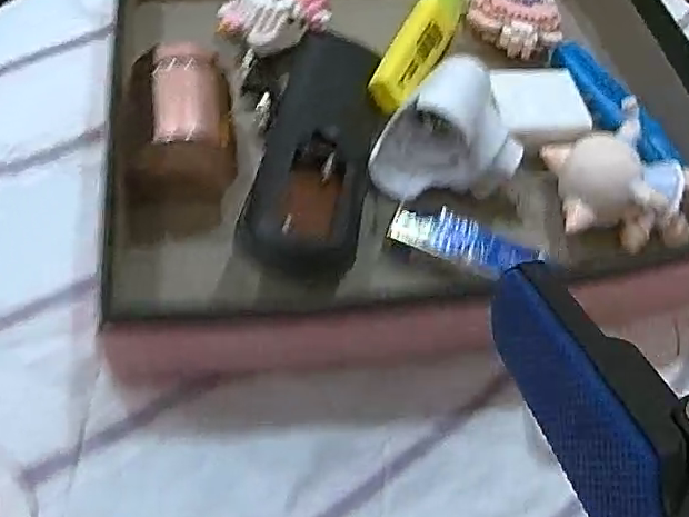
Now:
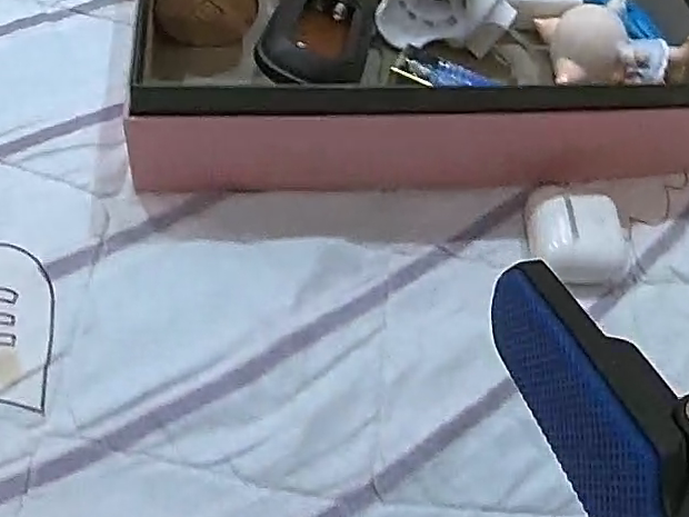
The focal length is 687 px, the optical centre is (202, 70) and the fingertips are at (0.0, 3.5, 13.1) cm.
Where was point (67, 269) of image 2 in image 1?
[46, 474]
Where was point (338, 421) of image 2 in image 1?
out of view
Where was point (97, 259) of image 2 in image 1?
[77, 461]
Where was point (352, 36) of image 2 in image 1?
[344, 202]
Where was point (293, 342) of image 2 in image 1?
out of view
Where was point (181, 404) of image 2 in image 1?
out of view
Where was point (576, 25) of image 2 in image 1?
[587, 163]
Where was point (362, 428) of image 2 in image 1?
out of view
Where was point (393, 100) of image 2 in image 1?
[389, 296]
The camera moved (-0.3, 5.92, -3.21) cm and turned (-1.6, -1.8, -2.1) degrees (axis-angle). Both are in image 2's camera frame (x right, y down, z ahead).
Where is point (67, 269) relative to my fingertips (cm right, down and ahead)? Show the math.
Match in image 1: (46, 474)
Lens distortion: too large to triangulate
Depth ≈ 24.2 cm
Right of the camera ≈ -5.0 cm
Down from the camera ≈ 7.3 cm
Offset = (right, down, depth) − fingertips = (-5.0, 7.3, 24.2) − (0.0, 3.5, 13.1) = (-5.0, 3.8, 11.1) cm
Between the fingers? no
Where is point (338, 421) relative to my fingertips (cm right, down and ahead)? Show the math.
Match in image 1: out of view, so can't triangulate
Depth ≈ 20.3 cm
Right of the camera ≈ 4.5 cm
Down from the camera ≈ 11.6 cm
Offset = (right, down, depth) − fingertips = (4.5, 11.6, 20.3) − (0.0, 3.5, 13.1) = (4.5, 8.1, 7.2) cm
Between the fingers? no
